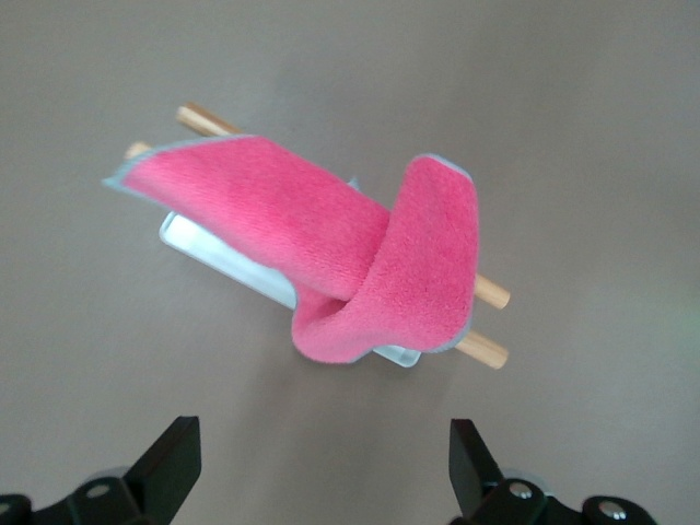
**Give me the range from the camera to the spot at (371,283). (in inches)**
Close to 8.7 inches.

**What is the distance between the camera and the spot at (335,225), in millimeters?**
Close to 233 millimeters.

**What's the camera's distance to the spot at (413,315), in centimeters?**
Depth: 22.7 centimeters.

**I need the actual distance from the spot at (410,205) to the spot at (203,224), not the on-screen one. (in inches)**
4.6 inches or so.

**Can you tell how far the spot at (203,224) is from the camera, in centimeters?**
22.3 centimeters from the camera.

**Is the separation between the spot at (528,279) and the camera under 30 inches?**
yes

